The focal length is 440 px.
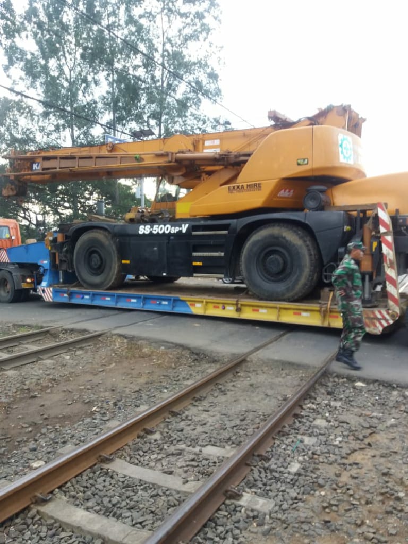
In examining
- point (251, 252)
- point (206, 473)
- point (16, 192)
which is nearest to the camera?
point (206, 473)

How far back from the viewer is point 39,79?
2527cm

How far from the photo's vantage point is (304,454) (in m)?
3.62

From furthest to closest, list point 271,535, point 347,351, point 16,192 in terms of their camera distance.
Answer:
point 16,192 > point 347,351 > point 271,535

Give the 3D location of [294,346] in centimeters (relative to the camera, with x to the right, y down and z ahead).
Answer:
(147, 121, 719)

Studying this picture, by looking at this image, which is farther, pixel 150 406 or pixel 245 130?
pixel 245 130

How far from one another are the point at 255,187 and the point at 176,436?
18.8 ft

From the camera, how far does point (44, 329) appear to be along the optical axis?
8.54m

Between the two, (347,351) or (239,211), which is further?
(239,211)

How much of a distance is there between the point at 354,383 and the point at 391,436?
1.46m

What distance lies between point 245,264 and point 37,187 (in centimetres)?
1078

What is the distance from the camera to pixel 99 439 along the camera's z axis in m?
3.66

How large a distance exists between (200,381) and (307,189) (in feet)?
15.2

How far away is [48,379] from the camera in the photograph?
5.62m

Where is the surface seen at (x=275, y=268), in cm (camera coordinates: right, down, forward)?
(133, -6, 827)

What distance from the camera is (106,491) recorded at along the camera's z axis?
122 inches

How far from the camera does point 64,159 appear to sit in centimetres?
1150

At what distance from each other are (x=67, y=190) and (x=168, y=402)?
22980 millimetres

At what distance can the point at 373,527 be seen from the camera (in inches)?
106

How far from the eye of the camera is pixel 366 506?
115 inches

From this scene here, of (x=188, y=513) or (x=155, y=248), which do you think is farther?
(x=155, y=248)

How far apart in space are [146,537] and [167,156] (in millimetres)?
8773

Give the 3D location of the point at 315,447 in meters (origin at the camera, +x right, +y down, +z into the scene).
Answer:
(0.94, 1.48, 3.74)
